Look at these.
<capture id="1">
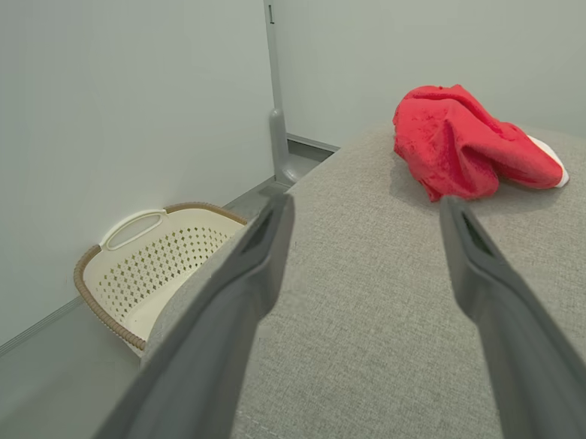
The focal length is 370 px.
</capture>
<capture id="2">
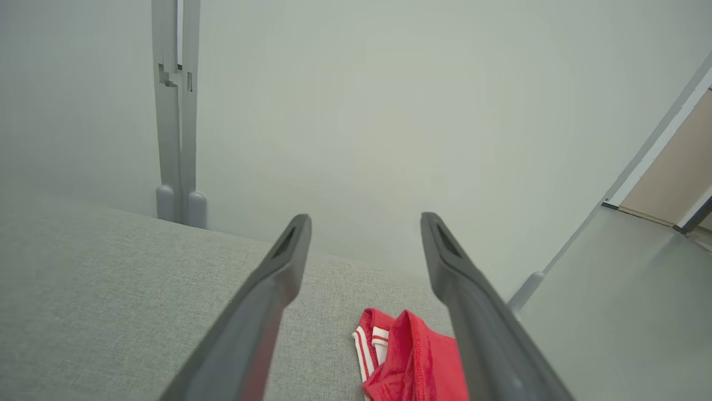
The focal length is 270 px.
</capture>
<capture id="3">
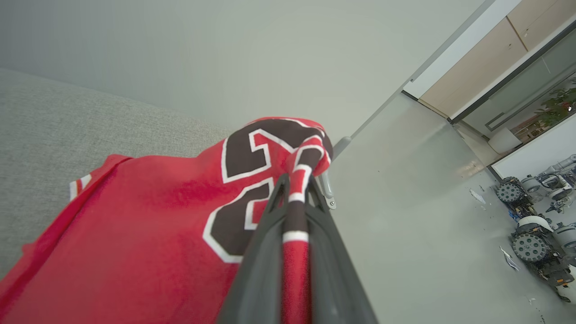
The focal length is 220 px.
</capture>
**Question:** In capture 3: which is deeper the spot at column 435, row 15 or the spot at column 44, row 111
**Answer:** the spot at column 435, row 15

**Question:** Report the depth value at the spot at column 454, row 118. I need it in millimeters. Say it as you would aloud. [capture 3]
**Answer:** three thousand five hundred one millimetres

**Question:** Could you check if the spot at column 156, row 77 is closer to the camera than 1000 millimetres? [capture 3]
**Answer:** yes

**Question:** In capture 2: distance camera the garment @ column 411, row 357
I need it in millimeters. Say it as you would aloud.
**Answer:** two hundred fifty-six millimetres

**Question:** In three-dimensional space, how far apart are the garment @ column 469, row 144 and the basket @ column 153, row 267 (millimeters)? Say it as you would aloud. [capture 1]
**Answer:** six hundred thirty-three millimetres

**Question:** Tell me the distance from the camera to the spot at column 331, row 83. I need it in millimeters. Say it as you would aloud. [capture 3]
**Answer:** six hundred twelve millimetres

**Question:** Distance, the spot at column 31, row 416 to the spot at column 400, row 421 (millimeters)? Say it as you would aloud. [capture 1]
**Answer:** six hundred thirty millimetres

